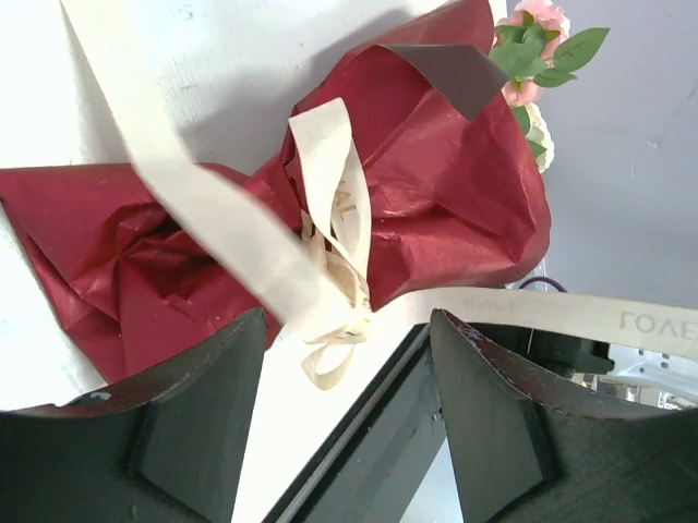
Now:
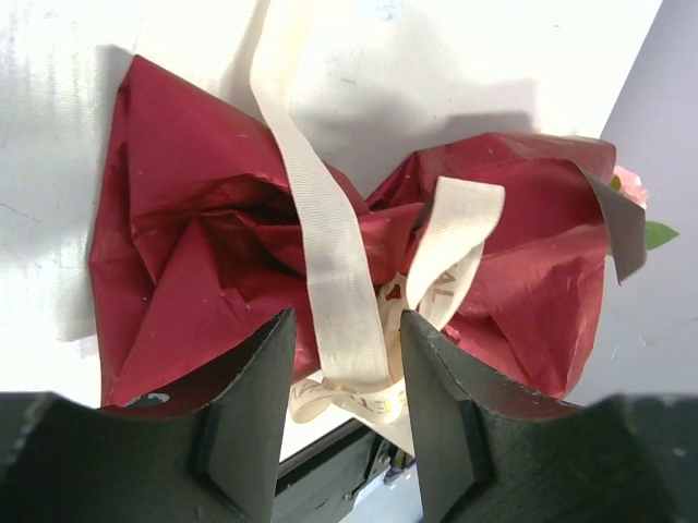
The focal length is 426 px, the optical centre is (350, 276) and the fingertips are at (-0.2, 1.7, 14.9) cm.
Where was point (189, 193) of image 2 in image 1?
[94, 244]
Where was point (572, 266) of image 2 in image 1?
[479, 121]
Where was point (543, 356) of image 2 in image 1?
[501, 212]
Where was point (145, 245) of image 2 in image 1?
[95, 297]
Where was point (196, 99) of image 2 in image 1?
[52, 175]
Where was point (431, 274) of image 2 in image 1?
[324, 199]
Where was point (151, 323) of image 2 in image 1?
[129, 350]
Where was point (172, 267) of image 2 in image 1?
[123, 302]
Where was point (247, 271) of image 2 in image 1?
[183, 277]
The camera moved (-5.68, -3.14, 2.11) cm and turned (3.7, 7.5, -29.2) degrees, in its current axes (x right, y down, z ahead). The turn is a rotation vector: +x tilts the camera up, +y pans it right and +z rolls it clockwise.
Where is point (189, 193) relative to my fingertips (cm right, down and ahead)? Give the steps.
In image 1: (94, 244)
Lens distortion: small
Without the rotation = (94, 244) rotated by (-3.7, -7.5, 29.2) degrees = (64, 125)
Disparity in x = 64 - 189 = -125 px
Pixels from centre = 64 - 350 = -286 px
Depth = (focal length * move right - pixels from centre * move ahead) / disparity = (426 * (-5.68) - (-286) * 2.11) / (-125) = (-2419.68 - (-603.46)) / (-125) = -1816.22 / (-125) = 14.5 cm
Right of the camera = (x - centre x) * depth / focal length = (189 - 350) * 14.5 / 426 = -5.5 cm
Down from the camera = (y - centre y) * depth / focal length = (193 - 276) * 14.5 / 426 = -2.8 cm
From the fingertips = (right, down, depth) - fingertips = (-5.5, -2.8, 14.5) - (-0.2, 1.7, 14.9) = (-5.3, -4.5, -0.4) cm
Would closing now pinch that exact spot? no
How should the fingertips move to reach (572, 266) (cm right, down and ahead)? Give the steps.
In image 1: (479, 121)
Lens distortion: small
Without the rotation = (479, 121) rotated by (-3.7, -7.5, 29.2) degrees = (469, 220)
Disparity in x = 469 - 572 = -103 px
Pixels from centre = 469 - 350 = 119 px
Depth = (focal length * move right - pixels from centre * move ahead) / disparity = (426 * (-5.68) - 119 * 2.11) / (-103) = (-2419.68 - 251.09) / (-103) = -2670.77 / (-103) = 25.9 cm
Right of the camera ~ 13.7 cm
Down from the camera ~ -0.7 cm
From the fingertips = (right, down, depth) - fingertips = (13.7, -0.7, 25.9) - (-0.2, 1.7, 14.9) = (13.9, -2.4, 11.0) cm
Would closing now pinch that exact spot? no
